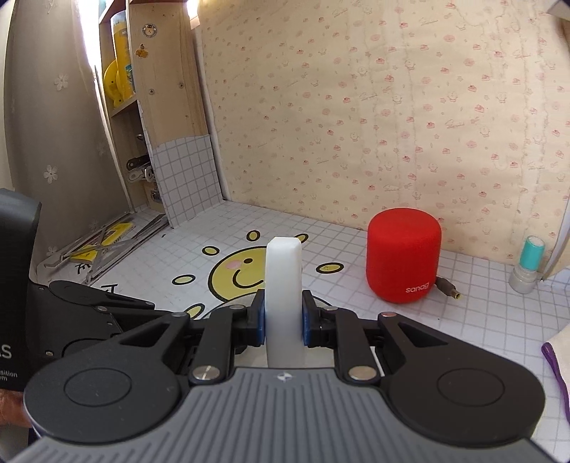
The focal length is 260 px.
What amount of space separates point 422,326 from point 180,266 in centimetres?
35.7

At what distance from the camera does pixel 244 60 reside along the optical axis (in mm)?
361

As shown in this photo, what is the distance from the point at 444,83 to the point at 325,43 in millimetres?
158

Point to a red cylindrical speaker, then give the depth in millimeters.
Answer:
[404,255], 223 millimeters

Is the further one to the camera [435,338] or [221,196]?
[221,196]

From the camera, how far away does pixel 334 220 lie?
0.425 meters

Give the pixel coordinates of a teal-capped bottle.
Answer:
[529,264]

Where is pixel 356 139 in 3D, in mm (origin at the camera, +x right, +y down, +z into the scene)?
(93, -123, 331)

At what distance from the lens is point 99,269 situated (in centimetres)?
36.7

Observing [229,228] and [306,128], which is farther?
[229,228]

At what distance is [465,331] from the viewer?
0.203 metres

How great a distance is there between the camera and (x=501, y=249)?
26.4cm

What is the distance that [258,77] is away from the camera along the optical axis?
14.33 inches

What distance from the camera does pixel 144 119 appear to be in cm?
38.5

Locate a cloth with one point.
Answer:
(559, 353)

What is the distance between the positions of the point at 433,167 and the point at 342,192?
0.145 metres

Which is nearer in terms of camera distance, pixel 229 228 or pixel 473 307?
pixel 473 307

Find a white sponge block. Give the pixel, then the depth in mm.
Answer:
(283,278), 110 mm

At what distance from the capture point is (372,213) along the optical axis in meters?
0.376

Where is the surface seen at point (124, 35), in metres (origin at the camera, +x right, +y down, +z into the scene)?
(-0.316, -0.384, 0.339)

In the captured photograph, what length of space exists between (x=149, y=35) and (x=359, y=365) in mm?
542
